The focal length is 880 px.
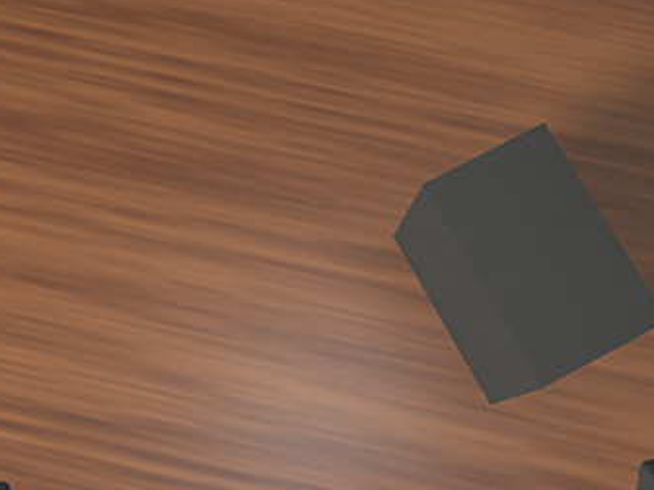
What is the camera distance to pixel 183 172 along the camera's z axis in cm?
30.5

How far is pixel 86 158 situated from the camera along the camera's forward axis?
0.996 ft

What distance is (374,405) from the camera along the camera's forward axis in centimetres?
28.9

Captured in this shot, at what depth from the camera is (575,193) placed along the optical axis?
25.7cm

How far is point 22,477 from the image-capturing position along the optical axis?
273mm

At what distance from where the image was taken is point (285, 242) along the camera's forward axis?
30.1cm

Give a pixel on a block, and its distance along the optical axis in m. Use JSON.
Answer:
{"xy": [524, 267], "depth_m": 0.250}

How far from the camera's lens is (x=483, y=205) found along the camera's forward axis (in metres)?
0.254
